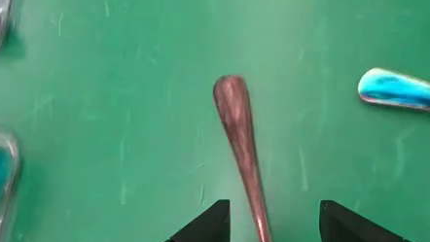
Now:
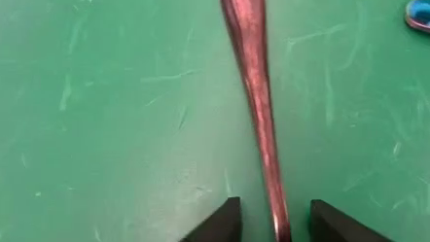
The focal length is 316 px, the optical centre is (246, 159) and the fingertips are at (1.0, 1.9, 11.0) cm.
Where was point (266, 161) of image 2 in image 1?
[259, 225]
